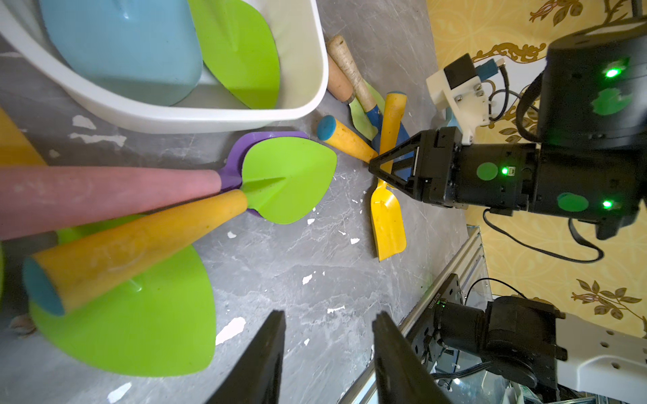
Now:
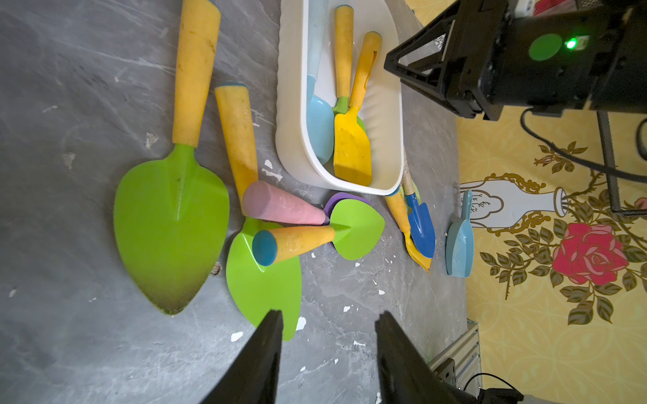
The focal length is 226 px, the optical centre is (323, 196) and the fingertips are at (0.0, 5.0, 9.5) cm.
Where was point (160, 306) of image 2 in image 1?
out of view
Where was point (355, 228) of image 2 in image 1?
[292, 177]
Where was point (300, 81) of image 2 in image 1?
out of view
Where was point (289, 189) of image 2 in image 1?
[149, 154]
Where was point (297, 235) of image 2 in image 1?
[131, 237]
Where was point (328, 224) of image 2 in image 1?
[236, 187]
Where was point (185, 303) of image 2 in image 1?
out of view
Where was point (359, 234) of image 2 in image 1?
[300, 182]
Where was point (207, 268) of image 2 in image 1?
out of view
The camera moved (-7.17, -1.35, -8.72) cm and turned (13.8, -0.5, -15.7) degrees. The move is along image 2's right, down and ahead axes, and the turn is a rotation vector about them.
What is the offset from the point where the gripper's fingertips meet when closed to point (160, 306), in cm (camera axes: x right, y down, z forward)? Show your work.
Match in image 1: out of view, so can't triangulate
Estimated depth ≈ 15.3 cm
Right of the camera ≈ -11.1 cm
Down from the camera ≈ 7.0 cm
Offset = (right, down, depth) - fingertips = (-11.1, 7.0, 15.3) - (0.0, 5.0, 9.5) = (-11.1, 2.0, 5.8) cm
Between the fingers? no
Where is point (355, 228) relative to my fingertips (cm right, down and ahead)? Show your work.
Match in image 1: (292, 177)
Lens distortion: small
Without the rotation = (292, 177) rotated by (-13.8, 0.5, 15.7) degrees = (293, 224)
Disparity in x = 293 - 355 = -62 px
Pixels from centre = 293 - 323 = -30 px
Depth = (focal length × move right - pixels from centre × move ahead) / disparity = (226 × (-7.17) - (-30) × (-8.72)) / (-62) = (-1620.42 - 261.6) / (-62) = -1882.02 / (-62) = 30.4 cm
Right of the camera ≈ 4.2 cm
Down from the camera ≈ 4.1 cm
Offset = (right, down, depth) - fingertips = (4.2, 4.1, 30.4) - (0.0, 5.0, 9.5) = (4.2, -0.9, 20.9) cm
Between the fingers? no
